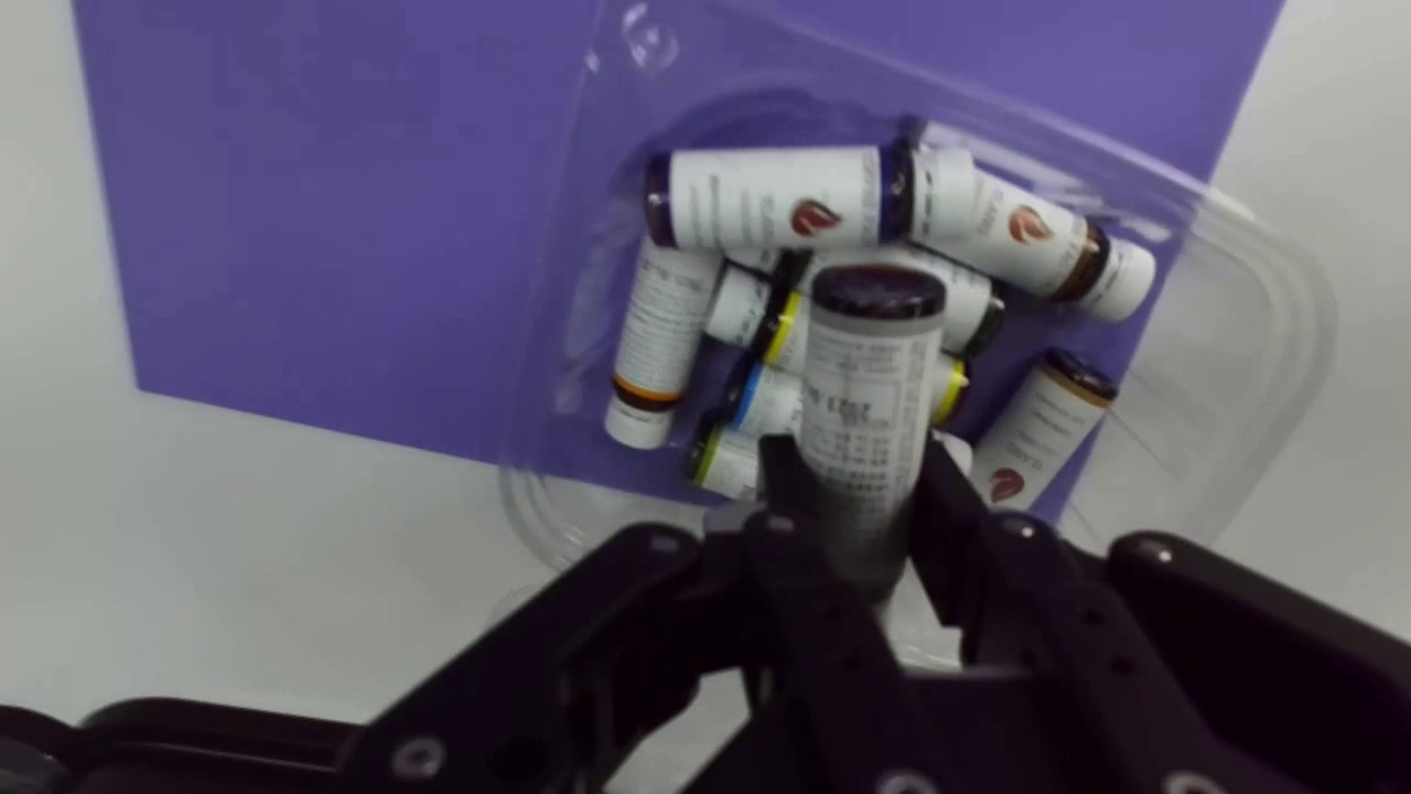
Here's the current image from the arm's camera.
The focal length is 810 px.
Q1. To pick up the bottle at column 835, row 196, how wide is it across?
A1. 24 mm

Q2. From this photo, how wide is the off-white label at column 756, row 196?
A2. 23 mm

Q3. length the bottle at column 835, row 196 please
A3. 79 mm

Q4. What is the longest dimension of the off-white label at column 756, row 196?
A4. 50 mm

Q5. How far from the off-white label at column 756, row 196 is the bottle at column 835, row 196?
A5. 19 mm

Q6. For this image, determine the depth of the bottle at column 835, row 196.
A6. 192 mm

